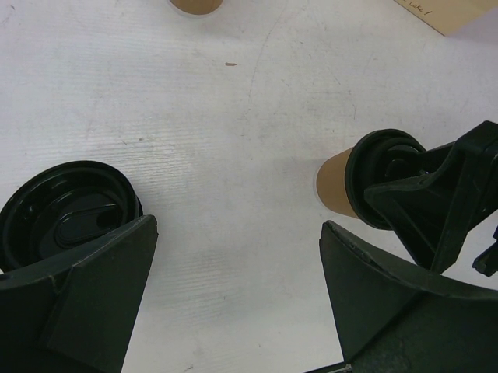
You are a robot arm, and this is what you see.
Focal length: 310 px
Could you work out how far sideways the hand must move to line up with the black lid located at (78, 201) in millimetres? No need to be exact.
119 mm left
How far does the arm still need to advance before the fingertips are even with the black lid located at (78, 201) in millimetres? No need to be exact.
51 mm
